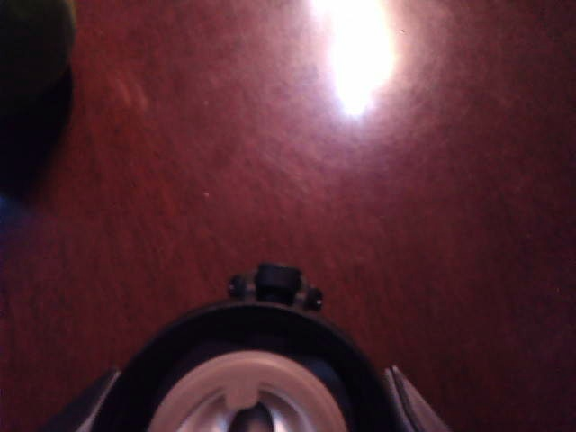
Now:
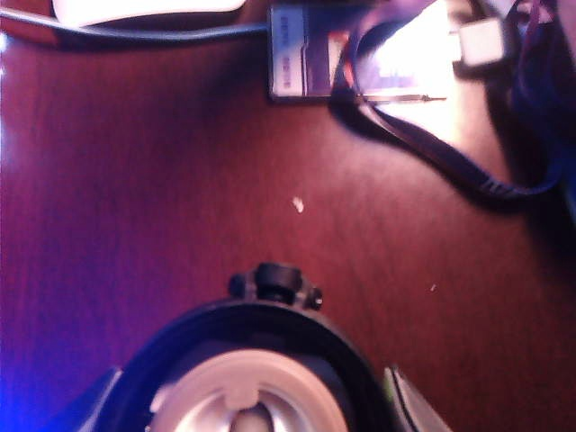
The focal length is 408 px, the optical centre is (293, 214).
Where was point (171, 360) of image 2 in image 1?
on the gripper
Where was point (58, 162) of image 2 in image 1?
out of view
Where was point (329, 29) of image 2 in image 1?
out of view
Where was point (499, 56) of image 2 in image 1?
out of view
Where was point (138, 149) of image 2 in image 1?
out of view
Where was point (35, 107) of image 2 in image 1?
out of view
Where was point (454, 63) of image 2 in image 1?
out of view
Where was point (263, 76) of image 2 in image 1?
out of view
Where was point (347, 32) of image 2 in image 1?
out of view
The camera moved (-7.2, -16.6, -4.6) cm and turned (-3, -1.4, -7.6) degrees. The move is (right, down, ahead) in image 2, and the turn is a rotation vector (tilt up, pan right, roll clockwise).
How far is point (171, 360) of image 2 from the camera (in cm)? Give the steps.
In image 1: it moves with the camera, so can't triangulate
Estimated depth ~ 8.9 cm
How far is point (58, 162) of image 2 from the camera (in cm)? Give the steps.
In image 1: out of view, so can't triangulate
Estimated depth ~ 22.2 cm
